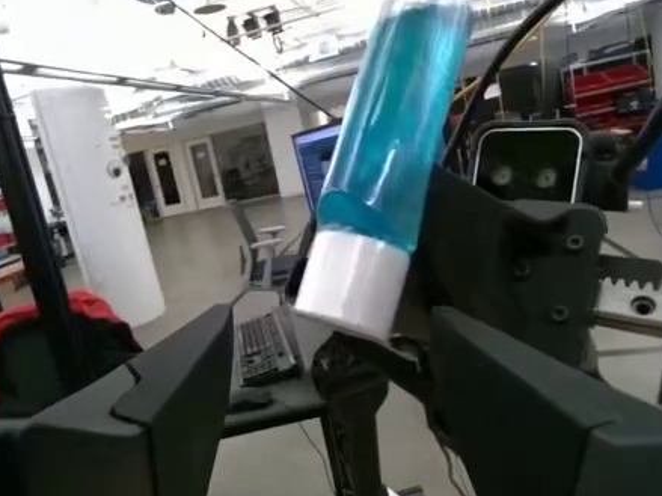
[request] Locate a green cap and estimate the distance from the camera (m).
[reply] can't see any green cap
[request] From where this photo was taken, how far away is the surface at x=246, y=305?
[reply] 4.35 m
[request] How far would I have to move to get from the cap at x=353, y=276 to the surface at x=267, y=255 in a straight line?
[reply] 3.70 m
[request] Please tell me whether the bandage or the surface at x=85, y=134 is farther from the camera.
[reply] no bandage visible
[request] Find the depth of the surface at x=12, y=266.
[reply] 3.39 m
